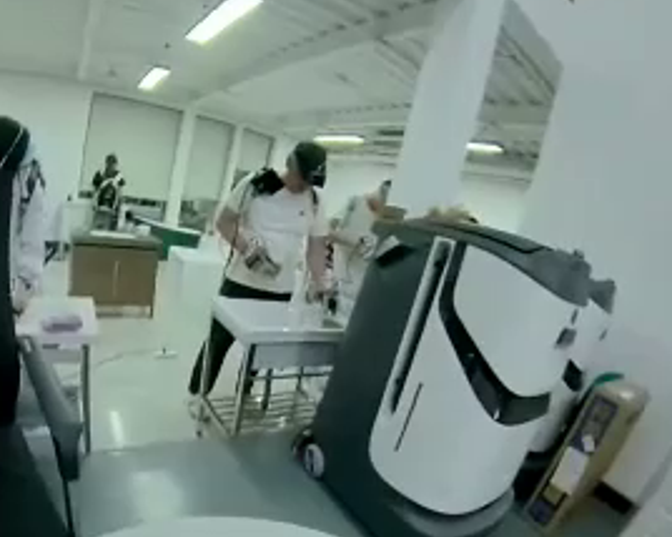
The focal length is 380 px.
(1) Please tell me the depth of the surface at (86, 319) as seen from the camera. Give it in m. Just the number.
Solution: 1.12
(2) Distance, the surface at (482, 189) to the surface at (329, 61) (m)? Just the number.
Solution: 2.73
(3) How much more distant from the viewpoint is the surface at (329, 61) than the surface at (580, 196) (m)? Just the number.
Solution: 1.75
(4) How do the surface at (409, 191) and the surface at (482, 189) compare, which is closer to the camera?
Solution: surface at (409, 191)
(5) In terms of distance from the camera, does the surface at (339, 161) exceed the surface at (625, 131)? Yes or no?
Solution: yes
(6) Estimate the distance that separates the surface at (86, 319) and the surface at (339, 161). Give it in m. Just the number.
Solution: 4.89
